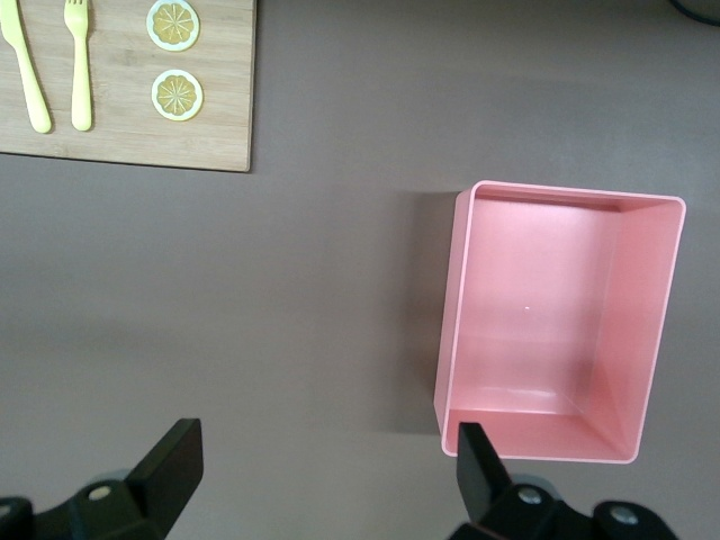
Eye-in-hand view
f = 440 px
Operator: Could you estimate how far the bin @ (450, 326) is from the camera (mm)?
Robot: 533
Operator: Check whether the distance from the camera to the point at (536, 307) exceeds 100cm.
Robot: nope
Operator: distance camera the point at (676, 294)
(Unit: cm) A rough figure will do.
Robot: 60
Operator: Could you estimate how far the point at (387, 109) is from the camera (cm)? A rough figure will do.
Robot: 54
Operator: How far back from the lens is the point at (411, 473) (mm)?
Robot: 623
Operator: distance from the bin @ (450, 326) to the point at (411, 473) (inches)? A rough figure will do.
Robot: 10
